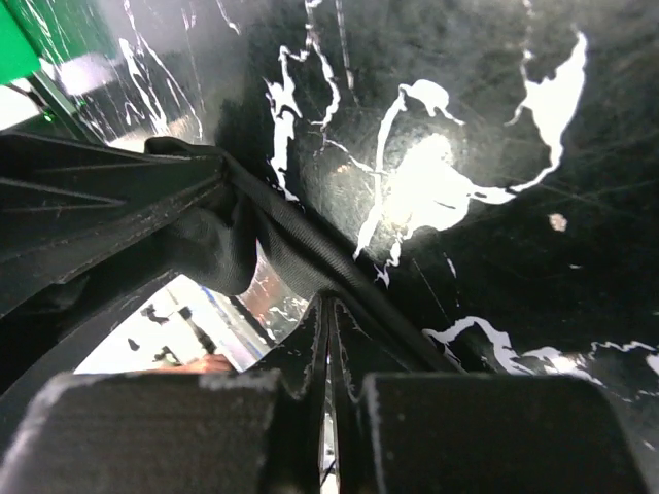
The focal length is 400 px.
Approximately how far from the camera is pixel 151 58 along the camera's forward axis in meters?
0.150

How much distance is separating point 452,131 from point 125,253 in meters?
0.136

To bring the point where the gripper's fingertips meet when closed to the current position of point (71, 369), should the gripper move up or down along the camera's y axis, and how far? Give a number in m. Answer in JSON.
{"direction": "down", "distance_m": 0.024}

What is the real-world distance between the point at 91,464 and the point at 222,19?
0.329 feet

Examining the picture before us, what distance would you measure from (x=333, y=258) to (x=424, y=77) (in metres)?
0.070

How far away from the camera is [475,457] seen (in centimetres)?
3.0

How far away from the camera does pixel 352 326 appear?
11.2 centimetres

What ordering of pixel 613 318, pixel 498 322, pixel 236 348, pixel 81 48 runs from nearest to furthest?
pixel 613 318
pixel 498 322
pixel 81 48
pixel 236 348

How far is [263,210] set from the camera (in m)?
0.140

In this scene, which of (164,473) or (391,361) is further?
(391,361)

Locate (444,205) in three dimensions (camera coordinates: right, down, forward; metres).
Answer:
(0.022, -0.009, 0.078)

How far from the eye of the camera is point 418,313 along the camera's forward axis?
0.112 metres

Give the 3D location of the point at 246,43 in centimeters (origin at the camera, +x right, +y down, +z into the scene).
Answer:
(-2.1, -5.0, 9.7)

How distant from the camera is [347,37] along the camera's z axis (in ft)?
0.234

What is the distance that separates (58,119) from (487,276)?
0.533m

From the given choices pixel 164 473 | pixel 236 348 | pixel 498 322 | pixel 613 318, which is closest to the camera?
pixel 164 473

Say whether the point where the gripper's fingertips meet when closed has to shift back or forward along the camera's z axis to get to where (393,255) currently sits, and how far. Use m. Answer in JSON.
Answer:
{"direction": "back", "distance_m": 0.045}

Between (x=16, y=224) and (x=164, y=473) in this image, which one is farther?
(x=16, y=224)

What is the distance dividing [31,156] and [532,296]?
0.167m

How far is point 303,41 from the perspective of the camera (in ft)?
0.265

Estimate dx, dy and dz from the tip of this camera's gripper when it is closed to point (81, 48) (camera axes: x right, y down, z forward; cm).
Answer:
(-14.0, -13.4, 7.6)

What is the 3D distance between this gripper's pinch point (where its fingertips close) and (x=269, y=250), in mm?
30

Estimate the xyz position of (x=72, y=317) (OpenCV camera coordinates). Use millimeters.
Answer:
(-93, 23, 141)

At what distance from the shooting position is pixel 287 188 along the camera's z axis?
129mm

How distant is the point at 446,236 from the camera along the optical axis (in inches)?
3.29

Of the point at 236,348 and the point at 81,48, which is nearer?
the point at 81,48

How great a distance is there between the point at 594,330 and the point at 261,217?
106 mm
